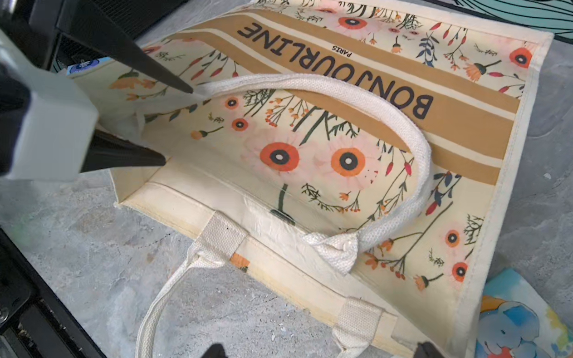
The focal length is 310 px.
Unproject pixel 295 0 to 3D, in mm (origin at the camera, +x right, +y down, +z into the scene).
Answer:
(14, -213, 396)

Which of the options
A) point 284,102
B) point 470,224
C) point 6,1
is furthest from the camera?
point 284,102

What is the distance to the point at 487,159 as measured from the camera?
0.720 ft

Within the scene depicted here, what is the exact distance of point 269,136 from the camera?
24.9 centimetres

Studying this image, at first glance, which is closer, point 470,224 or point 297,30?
point 470,224

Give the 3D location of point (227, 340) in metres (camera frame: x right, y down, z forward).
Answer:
(-0.061, 0.163, 0.333)

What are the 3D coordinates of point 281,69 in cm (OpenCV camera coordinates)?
(-0.2, -9.7, 29.6)

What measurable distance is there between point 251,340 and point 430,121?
0.894 ft

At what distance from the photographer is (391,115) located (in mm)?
241

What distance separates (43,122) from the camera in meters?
0.12

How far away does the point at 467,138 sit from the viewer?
0.23 metres

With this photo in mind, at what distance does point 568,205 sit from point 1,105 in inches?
19.45

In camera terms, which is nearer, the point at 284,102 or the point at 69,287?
the point at 284,102

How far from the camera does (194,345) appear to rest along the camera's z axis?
0.34 m

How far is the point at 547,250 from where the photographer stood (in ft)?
1.05

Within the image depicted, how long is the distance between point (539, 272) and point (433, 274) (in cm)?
22.7

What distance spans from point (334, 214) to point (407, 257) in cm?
5.6

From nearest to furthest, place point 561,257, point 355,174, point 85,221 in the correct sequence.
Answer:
point 355,174
point 561,257
point 85,221

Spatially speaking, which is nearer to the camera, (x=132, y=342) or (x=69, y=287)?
(x=132, y=342)

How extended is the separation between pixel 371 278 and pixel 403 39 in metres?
0.24

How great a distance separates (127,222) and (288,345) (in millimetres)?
264

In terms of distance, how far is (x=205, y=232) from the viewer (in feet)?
0.70

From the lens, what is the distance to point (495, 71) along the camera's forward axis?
0.898ft
